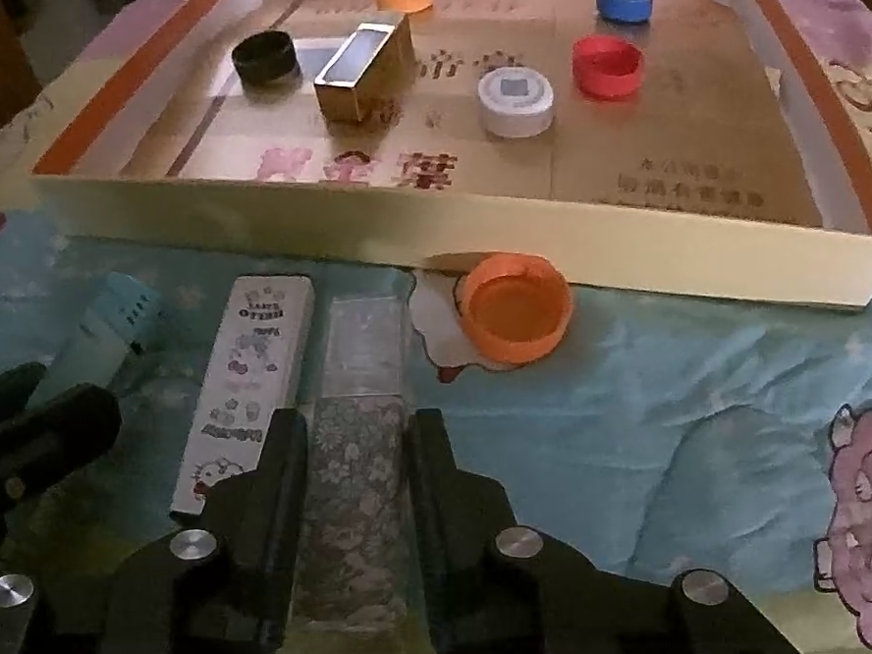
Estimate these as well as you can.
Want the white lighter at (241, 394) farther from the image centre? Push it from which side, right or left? right
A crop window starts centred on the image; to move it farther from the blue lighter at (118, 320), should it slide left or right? right
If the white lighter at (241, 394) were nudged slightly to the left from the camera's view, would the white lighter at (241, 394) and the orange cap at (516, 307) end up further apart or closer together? further apart
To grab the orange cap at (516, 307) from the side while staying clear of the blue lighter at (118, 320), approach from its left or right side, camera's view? right
